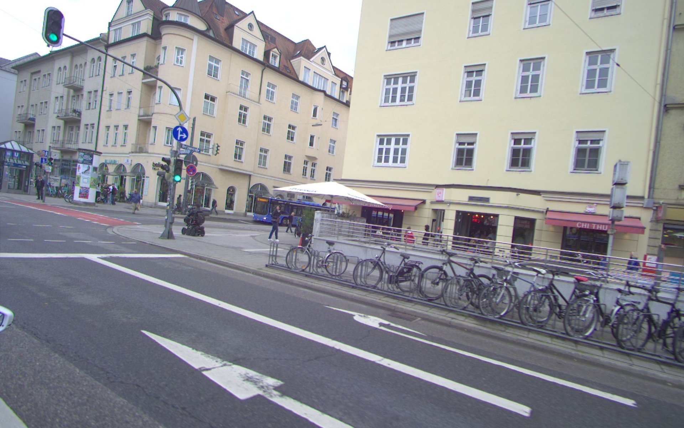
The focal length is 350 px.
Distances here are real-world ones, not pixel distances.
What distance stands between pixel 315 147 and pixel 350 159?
983 inches

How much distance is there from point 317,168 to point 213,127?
15.7 metres

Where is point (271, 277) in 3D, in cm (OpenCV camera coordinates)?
(-181, 130, 888)

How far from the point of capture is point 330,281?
8.71 metres

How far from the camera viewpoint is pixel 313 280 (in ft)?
28.2

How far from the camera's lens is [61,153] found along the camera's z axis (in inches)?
1839

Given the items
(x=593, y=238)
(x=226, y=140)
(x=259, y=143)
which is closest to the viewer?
(x=593, y=238)

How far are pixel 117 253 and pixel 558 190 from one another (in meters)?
18.3

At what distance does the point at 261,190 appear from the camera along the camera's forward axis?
43.2 metres

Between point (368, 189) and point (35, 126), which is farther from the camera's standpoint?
point (35, 126)

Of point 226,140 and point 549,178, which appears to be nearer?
point 549,178

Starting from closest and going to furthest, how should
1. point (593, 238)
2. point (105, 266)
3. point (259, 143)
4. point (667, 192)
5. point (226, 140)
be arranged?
1. point (105, 266)
2. point (667, 192)
3. point (593, 238)
4. point (226, 140)
5. point (259, 143)

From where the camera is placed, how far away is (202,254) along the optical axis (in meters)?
10.7

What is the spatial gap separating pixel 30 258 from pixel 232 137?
3294 cm

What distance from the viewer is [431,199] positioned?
20.2 metres

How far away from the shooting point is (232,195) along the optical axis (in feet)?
156

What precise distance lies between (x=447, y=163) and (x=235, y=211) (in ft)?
89.5

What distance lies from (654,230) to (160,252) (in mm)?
19401

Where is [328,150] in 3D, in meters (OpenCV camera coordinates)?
(-2.10, -9.98, 50.02)

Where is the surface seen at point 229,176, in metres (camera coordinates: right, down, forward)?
(-12.63, -5.07, 39.06)

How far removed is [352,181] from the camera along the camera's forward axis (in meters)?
22.7

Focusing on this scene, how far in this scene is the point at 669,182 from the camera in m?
15.0

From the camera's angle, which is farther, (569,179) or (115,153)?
(115,153)
